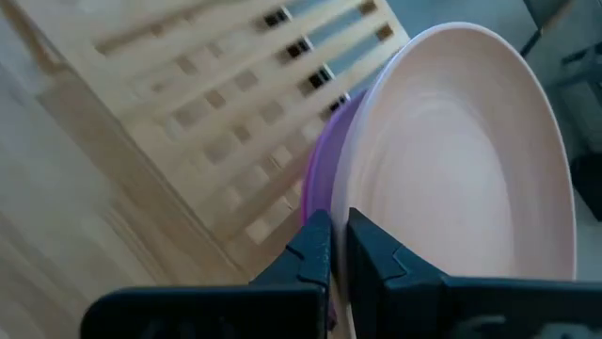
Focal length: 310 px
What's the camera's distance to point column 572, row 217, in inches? 7.1 in.
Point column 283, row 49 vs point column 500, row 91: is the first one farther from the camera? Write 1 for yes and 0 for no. 1
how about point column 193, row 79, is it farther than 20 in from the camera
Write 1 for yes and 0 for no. 0
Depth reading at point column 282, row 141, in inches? 8.3 in.
